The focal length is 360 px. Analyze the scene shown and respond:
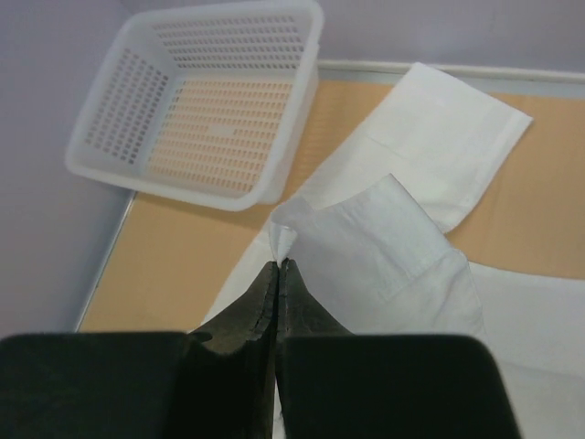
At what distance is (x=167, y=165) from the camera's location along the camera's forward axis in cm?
57.1

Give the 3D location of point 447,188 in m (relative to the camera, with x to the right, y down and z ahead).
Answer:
(0.165, -0.036, 0.387)

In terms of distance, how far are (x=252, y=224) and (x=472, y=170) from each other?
0.885 ft

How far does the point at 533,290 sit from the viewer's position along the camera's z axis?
336mm

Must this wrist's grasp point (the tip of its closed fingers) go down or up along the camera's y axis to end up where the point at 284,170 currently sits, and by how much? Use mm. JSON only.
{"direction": "up", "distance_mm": 82}

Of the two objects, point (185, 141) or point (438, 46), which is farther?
point (185, 141)

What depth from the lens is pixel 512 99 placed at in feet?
1.303

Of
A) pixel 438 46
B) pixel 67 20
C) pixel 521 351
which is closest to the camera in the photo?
pixel 521 351

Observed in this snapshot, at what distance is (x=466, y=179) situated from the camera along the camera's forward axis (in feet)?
1.258

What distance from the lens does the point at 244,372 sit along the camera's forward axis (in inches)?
1.87

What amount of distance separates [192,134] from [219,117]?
53 millimetres

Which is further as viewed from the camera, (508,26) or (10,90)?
(10,90)

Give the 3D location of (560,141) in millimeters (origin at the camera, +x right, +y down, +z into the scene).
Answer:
(273, -83, 365)

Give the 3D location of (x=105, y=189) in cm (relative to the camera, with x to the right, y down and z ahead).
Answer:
(-31.6, -5.4, 60.1)

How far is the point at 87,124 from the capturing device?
0.527m

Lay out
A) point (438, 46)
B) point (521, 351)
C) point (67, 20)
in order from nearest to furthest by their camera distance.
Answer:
point (521, 351) < point (438, 46) < point (67, 20)

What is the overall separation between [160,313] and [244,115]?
0.308 metres

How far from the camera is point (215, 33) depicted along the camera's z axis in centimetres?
50.7

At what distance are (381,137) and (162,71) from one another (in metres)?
0.397

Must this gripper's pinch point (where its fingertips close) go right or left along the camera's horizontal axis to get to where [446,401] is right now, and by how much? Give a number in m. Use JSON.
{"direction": "right", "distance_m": 0.018}

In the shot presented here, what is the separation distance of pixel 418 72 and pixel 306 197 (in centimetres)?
20.5

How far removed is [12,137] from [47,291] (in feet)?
0.768

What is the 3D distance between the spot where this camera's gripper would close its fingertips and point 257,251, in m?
0.315

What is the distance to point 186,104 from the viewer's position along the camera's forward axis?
594 mm

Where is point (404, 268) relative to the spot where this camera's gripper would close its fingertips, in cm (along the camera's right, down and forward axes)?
(7.2, 0.9, 7.0)

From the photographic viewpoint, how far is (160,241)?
538 mm
